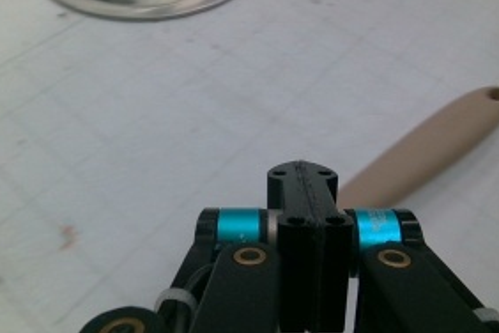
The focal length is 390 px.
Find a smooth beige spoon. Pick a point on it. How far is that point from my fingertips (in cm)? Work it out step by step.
Where the fingertips would meet: at (294, 202), depth: about 11.4 cm
Smooth beige spoon: at (453, 130), depth: about 17.1 cm
Ahead = object depth - fingertip depth = 17.1 - 11.4 = 5.7 cm
Right of the fingertips: about 7.6 cm
Down from the fingertips: about -2.8 cm
Distance = sqrt(ahead^2 + right^2 + down^2) = sqrt(5.7^2 + 7.6^2 + (-2.8)^2) = 9.9 cm
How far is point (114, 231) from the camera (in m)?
0.148
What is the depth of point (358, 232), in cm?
7.5
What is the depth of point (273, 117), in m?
0.182
